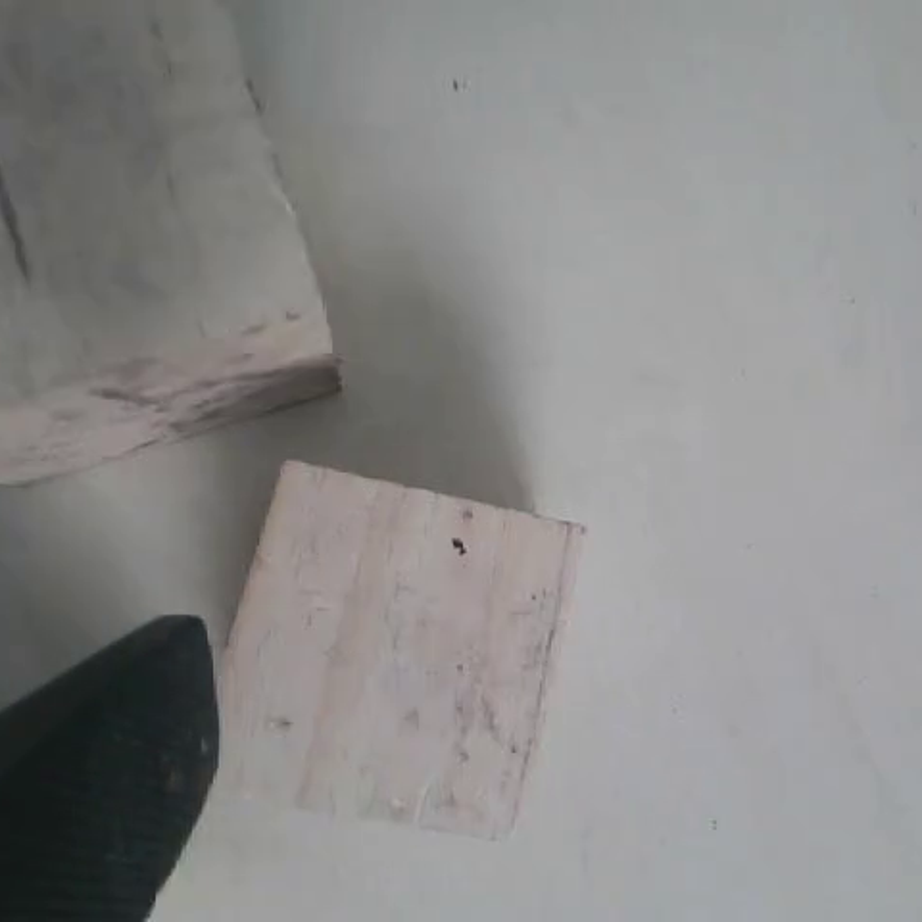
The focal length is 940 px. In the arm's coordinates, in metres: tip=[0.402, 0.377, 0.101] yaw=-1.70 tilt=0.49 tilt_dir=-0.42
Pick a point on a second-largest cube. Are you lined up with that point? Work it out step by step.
Second-largest cube: pixel (402, 671)
Where the gripper would land: (540, 636)
Offset right in the picture ≈ -0.023 m
Offset up in the picture ≈ -0.006 m
Picture right, in the arm's axes = (cos(yaw), sin(yaw)) = (cos(-1.70), sin(-1.70)) = (-0.129, -0.992)
Picture up, in the arm's axes = (-sin(yaw), cos(yaw)) = (0.992, -0.129)
Move = offset right × picture right + offset up × picture up = -0.023 × (-0.129, -0.992) + (-0.006) × (0.992, -0.129) = (-0.003, 0.024) m
Target = tip + move = (0.402, 0.377) + (-0.003, 0.024) = (0.399, 0.401) m
Distance to move = √((-0.003)² + 0.024²) = 0.024 m
Lined up (within 0.02 m)? 0.024 ≥ 0.02, so no
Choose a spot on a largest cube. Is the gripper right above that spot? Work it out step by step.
Largest cube: pixel (123, 231)
Where the gripper would land: (540, 636)
Offset right in the picture ≈ -0.072 m
Offset up in the picture ≈ 0.067 m
Picture right, in the arm's axes = (cos(yaw), sin(yaw)) = (cos(-1.70), sin(-1.70)) = (-0.129, -0.992)
Picture up, in the arm's axes = (-sin(yaw), cos(yaw)) = (0.992, -0.129)
Move = offset right × picture right + offset up × picture up = -0.072 × (-0.129, -0.992) + 0.067 × (0.992, -0.129) = (0.076, 0.063) m
Target = tip + move = (0.402, 0.377) + (0.076, 0.063) = (0.478, 0.440) m
Distance to move = √(0.076² + 0.063²) = 0.099 m
Lined up (within 0.02 m)? 0.099 ≥ 0.02, so no
